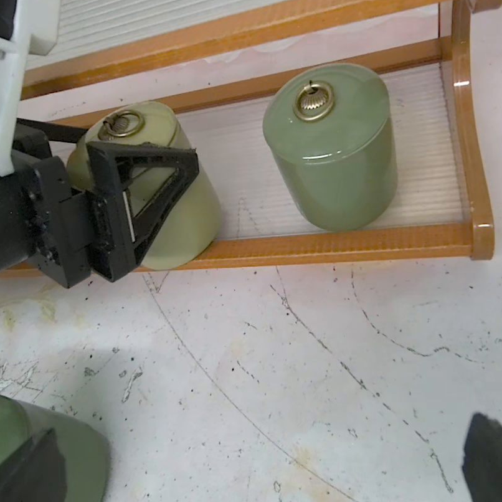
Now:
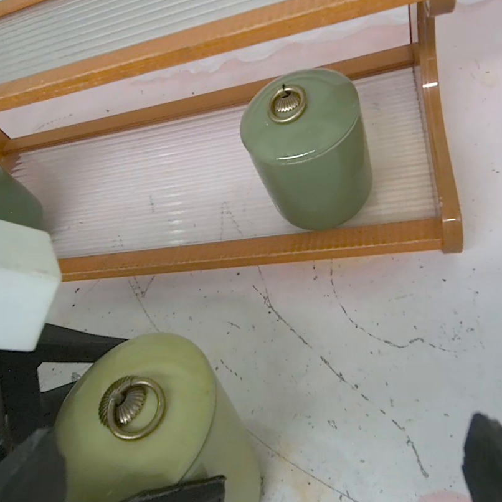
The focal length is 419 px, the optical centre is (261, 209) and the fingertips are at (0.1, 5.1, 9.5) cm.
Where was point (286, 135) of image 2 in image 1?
[312, 133]
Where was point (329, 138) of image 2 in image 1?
[357, 138]
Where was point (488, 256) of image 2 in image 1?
out of view
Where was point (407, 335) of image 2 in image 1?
[432, 343]
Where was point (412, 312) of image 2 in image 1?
[437, 319]
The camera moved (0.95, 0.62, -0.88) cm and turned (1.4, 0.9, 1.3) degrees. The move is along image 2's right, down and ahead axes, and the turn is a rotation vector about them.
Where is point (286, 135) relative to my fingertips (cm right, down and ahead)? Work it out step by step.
In image 1: (312, 133)
Lens distortion: small
Without the rotation = (312, 133) rotated by (-1.4, -0.9, -1.3) degrees = (304, 143)
Shift in x = 304 − 286 = 18 px
Pixels from centre = 304 − 261 = 43 px
Depth = (focal length × move right − pixels from centre × move ahead) ÷ shift = (419 × 0.95 − 43 × (-0.88)) ÷ 18 = (398.05 − (-37.84)) ÷ 18 = 435.89 ÷ 18 = 24.2 cm
Right of the camera ≈ 1.5 cm
Down from the camera ≈ -4.0 cm
From the fingertips = (right, down, depth) − fingertips = (1.5, -4.0, 24.2) − (0.1, 5.1, 9.5) = (1.4, -9.1, 14.7) cm
Would the fingertips close on that exact spot? no
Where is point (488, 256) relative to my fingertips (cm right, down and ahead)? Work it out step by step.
In image 1: out of view, so can't triangulate
Estimated depth ≈ 26.7 cm
Right of the camera ≈ 14.5 cm
Down from the camera ≈ 2.8 cm
From the fingertips = (right, down, depth) − fingertips = (14.5, 2.8, 26.7) − (0.1, 5.1, 9.5) = (14.4, -2.3, 17.2) cm
Would the fingertips close on that exact spot? no
